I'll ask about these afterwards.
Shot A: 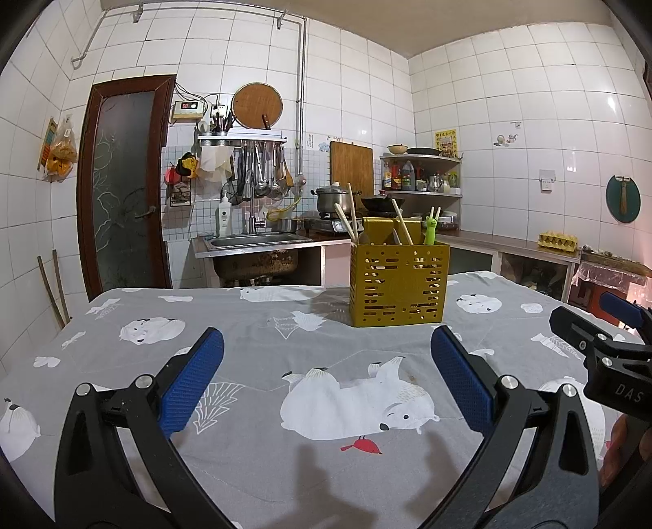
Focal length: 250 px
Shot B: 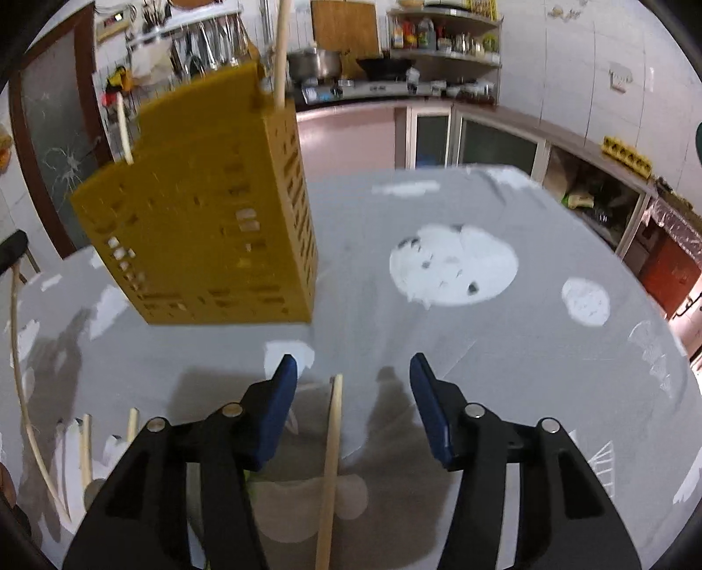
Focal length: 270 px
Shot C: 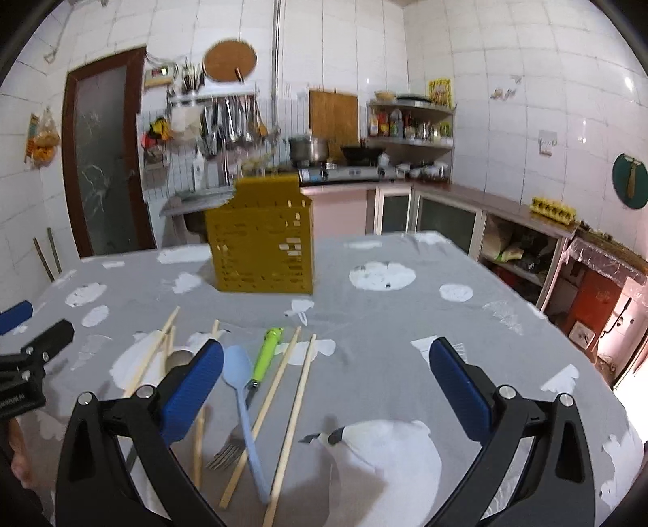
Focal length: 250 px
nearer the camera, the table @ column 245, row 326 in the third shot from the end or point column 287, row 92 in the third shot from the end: the table @ column 245, row 326 in the third shot from the end
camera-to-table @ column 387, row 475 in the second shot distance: 0.1m
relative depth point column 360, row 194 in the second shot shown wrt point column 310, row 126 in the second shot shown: -0.6m
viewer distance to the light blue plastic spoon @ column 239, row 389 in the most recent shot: 0.2m
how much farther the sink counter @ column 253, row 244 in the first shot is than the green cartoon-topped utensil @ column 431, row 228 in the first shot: 0.7m
